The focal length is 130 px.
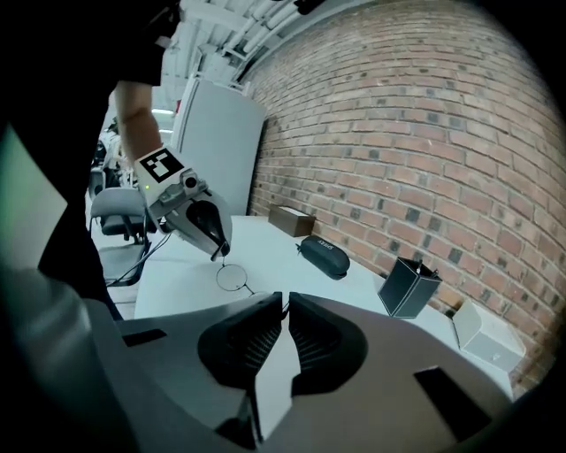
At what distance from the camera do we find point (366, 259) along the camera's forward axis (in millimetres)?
447

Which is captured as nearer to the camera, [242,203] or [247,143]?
[247,143]

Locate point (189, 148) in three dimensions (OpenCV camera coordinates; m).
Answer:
(-0.551, -0.447, 0.594)

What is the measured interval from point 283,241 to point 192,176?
378mm

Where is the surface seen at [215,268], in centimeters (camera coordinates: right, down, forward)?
(-16.3, 9.5, 27.6)

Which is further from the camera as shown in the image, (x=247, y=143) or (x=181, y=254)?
(x=247, y=143)

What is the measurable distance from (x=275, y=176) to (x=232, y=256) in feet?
2.101

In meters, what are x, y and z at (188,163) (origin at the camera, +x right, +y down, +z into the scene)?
(-0.156, -0.101, 0.172)

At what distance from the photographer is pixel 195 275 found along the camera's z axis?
23.8 cm

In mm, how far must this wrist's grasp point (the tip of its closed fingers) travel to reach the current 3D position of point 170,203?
192

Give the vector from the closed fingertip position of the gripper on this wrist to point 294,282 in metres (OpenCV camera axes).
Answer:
(0.023, 0.076, 0.188)

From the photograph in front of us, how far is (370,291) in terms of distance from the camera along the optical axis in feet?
1.000

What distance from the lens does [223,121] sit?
644 mm

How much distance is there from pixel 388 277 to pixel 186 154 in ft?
3.390

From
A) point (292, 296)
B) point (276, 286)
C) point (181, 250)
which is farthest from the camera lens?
point (181, 250)

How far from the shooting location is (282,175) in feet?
2.555

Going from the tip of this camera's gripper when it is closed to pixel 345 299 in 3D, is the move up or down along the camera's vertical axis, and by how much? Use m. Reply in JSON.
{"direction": "down", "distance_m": 0.111}

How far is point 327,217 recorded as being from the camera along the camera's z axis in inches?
22.44

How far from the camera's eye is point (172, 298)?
0.170m

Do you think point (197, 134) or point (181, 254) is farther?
point (197, 134)

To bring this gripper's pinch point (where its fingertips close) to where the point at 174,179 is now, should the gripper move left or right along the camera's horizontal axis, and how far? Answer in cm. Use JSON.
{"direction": "left", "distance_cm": 15.8}

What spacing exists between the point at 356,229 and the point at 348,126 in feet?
1.441

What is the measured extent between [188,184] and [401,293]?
44.5 cm

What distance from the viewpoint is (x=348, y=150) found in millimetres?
473

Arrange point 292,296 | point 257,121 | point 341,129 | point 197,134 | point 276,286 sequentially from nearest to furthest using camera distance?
point 292,296
point 276,286
point 341,129
point 197,134
point 257,121

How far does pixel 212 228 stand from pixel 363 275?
1.425 feet

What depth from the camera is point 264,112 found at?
2.545ft
